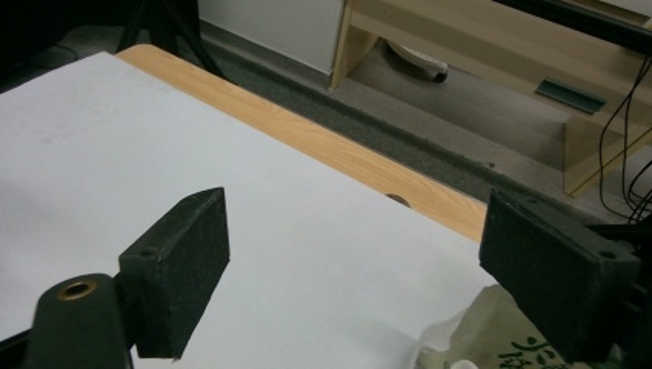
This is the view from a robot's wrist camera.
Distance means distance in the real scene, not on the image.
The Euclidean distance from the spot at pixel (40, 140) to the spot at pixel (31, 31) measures 130.0 centimetres.
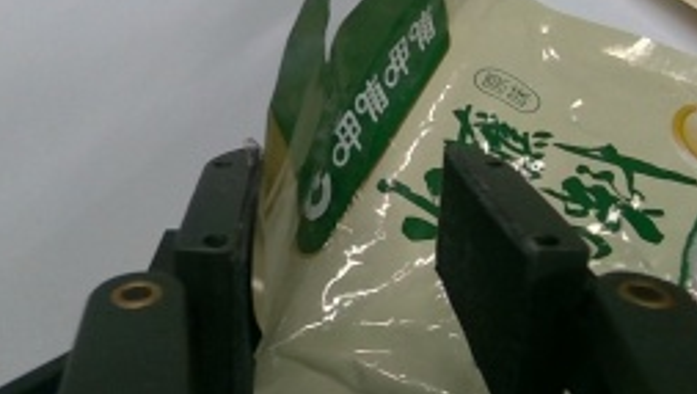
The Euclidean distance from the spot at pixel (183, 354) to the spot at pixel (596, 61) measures 14.3 centimetres.
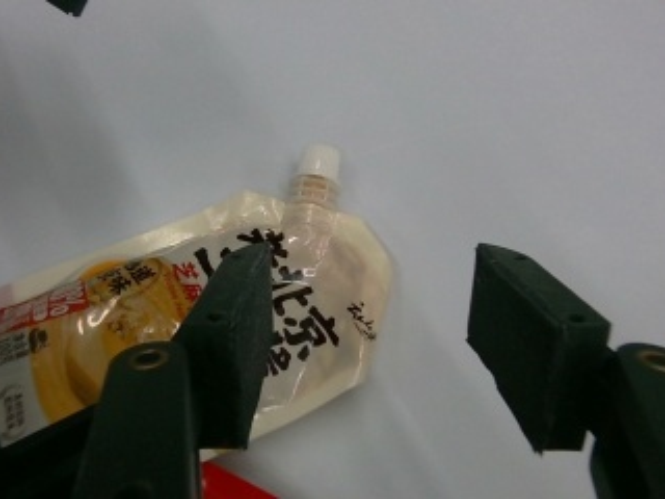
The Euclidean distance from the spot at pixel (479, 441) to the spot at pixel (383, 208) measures 10.1 centimetres.
